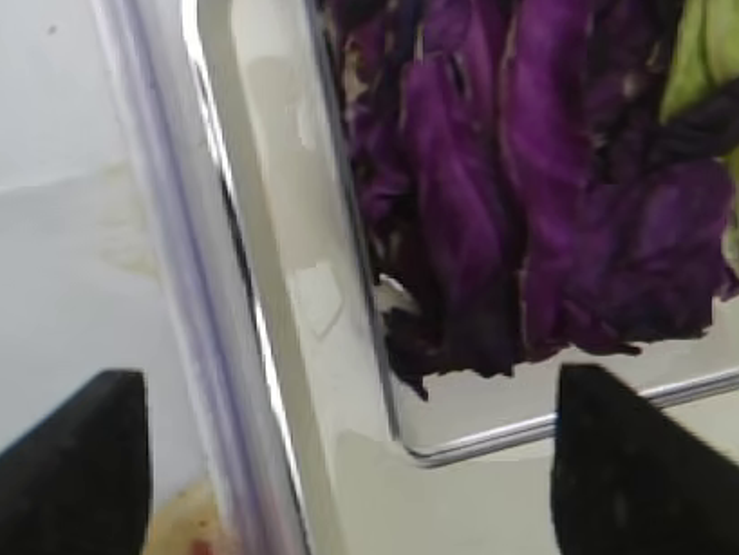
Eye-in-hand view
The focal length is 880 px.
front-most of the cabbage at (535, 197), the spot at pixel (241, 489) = The cabbage at (535, 197)
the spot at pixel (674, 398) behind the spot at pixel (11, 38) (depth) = 0.044 meters
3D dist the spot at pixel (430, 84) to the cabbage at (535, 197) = 0.037 meters
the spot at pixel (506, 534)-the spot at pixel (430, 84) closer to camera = The spot at pixel (430, 84)
